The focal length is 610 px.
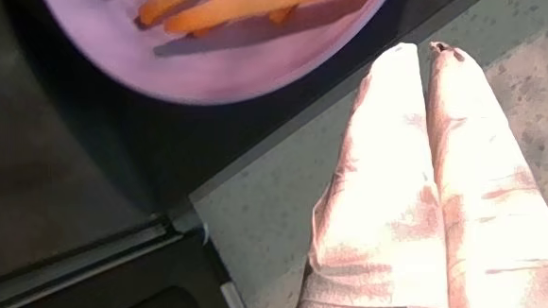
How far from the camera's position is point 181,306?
32.8 centimetres

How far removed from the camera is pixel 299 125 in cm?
30.4

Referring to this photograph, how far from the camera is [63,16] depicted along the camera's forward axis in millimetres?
269

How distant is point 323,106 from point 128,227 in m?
0.12

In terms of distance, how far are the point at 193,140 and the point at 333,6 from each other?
0.13m

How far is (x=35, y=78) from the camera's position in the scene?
32.4 cm

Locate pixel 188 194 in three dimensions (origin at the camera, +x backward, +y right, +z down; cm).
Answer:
(-32.7, -4.3, 2.0)

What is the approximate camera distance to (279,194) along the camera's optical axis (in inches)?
12.94

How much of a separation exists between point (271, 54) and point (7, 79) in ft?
0.52

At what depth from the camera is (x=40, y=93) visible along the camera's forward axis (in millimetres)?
324

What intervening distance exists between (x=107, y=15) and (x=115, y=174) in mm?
93

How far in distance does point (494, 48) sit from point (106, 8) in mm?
171

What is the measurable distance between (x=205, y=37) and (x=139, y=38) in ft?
0.11

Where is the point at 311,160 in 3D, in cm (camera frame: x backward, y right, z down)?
(-31.5, 2.0, 0.3)

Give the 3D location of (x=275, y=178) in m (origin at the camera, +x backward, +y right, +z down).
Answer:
(-0.328, 0.002, 0.012)

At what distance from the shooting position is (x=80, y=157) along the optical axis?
1.062 feet

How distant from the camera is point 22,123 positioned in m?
0.31

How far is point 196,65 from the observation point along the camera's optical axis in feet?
0.80
